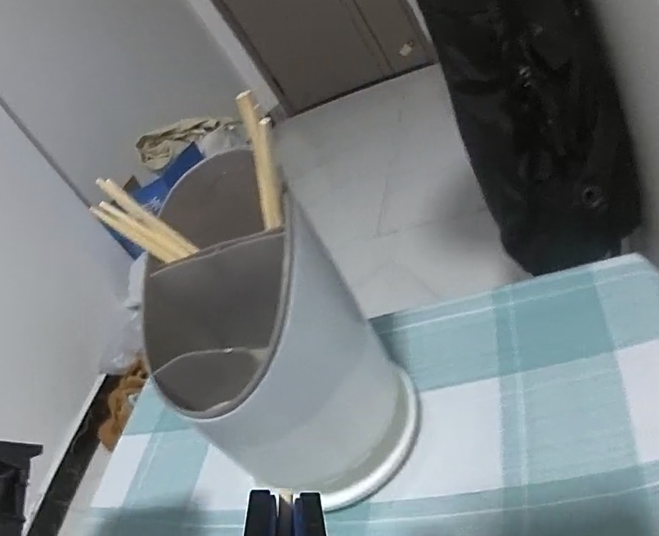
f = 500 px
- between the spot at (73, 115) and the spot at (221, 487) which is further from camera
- the spot at (73, 115)
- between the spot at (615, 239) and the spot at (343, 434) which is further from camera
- the spot at (615, 239)
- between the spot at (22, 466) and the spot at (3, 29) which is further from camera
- the spot at (3, 29)
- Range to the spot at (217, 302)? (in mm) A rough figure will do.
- approx. 262 mm
